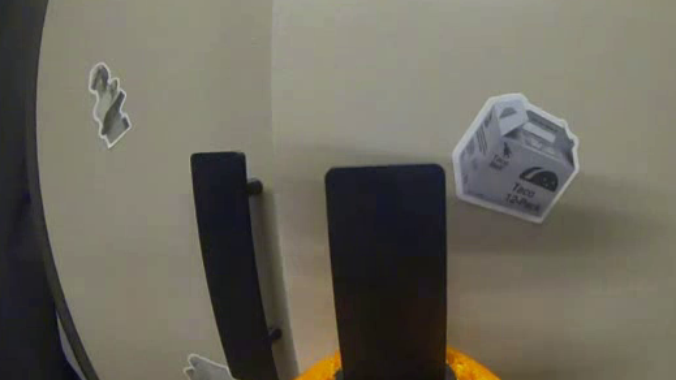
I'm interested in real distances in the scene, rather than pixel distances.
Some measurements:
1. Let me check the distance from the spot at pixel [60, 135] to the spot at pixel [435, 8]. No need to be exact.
Around 26 cm.
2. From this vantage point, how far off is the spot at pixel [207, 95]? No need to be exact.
About 20 cm from the camera.
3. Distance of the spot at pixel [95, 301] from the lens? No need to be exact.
Depth: 27 cm.
